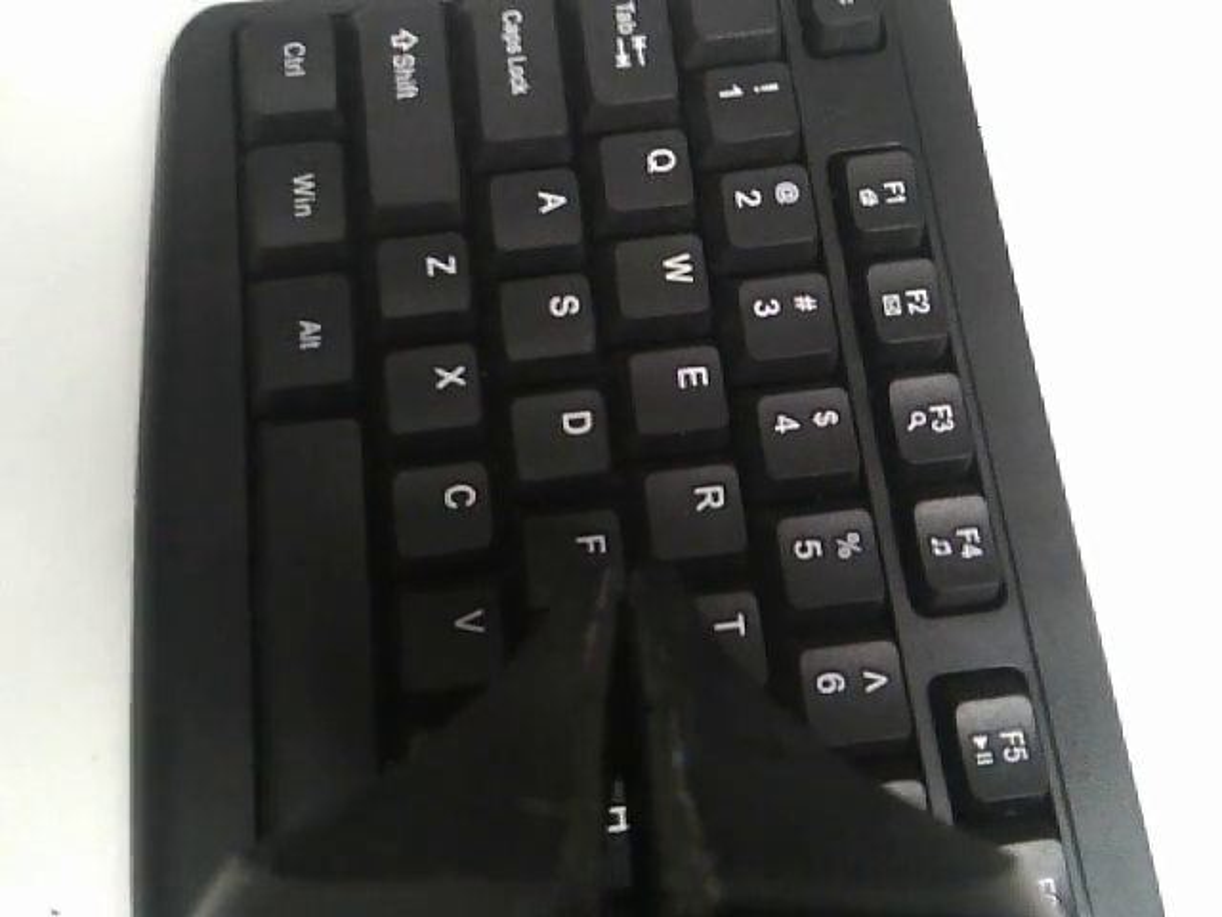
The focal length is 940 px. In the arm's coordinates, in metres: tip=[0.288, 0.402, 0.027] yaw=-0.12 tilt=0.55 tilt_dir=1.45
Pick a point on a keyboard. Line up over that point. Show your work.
Keyboard: at (537, 287)
Where the gripper would land: (616, 676)
Offset right in the image ≈ -0.014 m
Offset up in the image ≈ 0.060 m
Image right, in the arm's axes = (cos(yaw), sin(yaw)) = (cos(-0.12), sin(-0.12)) = (0.993, -0.120)
Image up, in the arm's axes = (-sin(yaw), cos(yaw)) = (0.120, 0.993)
Move = offset right × image right + offset up × image up = -0.014 × (0.993, -0.120) + 0.060 × (0.120, 0.993) = (-0.007, 0.061) m
Target = tip + move = (0.288, 0.402) + (-0.007, 0.061) = (0.281, 0.463) m
Distance to move = √((-0.007)² + 0.061²) = 0.061 m
Already lined up (within 0.02 m)? 0.061 ≥ 0.02, so no
